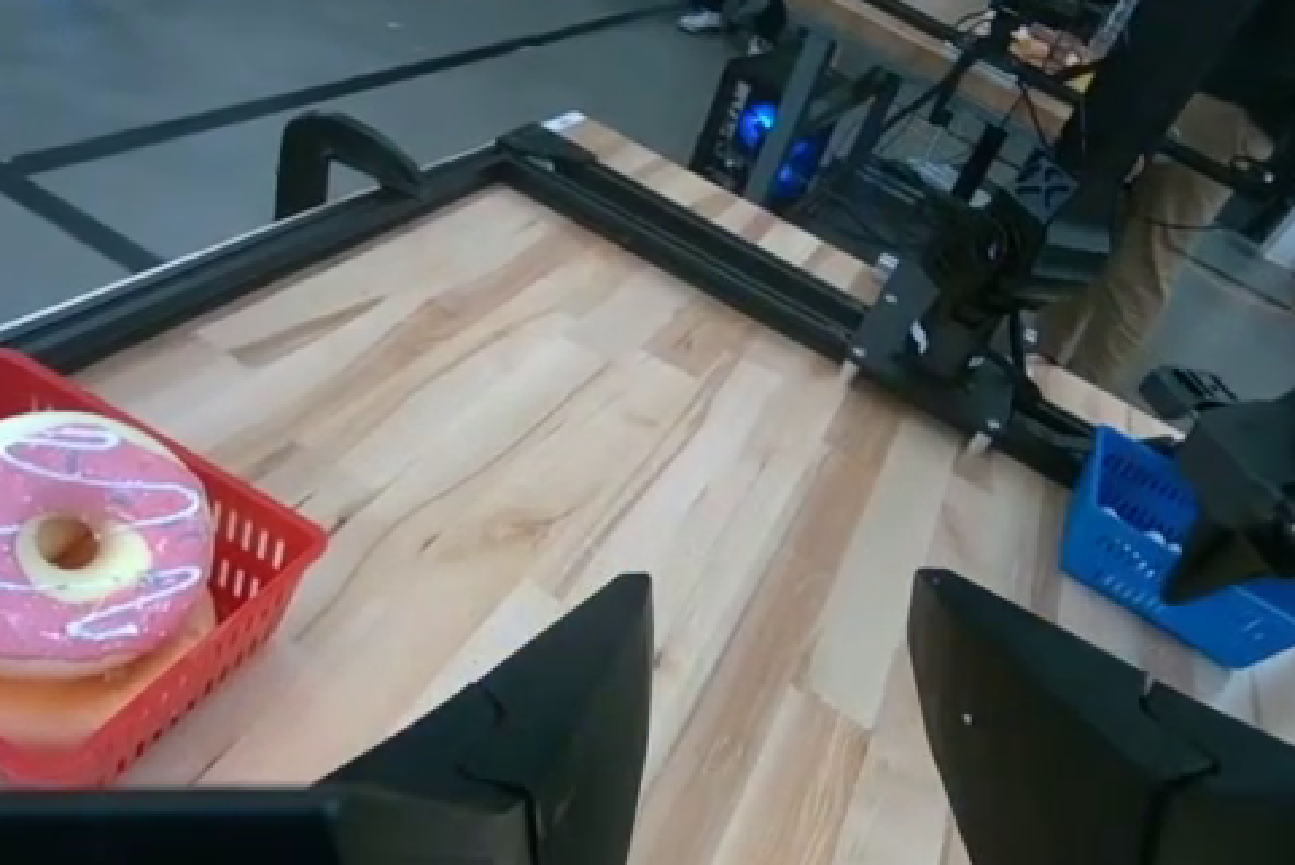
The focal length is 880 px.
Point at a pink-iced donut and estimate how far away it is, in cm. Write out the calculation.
Pixel: (52, 516)
Edges: (49, 413), (49, 677)
Size in the image = 677 - 413 = 264 px
Physical size: about 7.8 cm
Depth = focal length * physical size / size in the image = 880 * 7.8 / 264 = 26.0 cm
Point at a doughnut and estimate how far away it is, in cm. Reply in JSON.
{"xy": [47, 715], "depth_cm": 25.7}
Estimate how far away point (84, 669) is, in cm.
25.5
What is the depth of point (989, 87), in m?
1.67
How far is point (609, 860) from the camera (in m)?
0.08
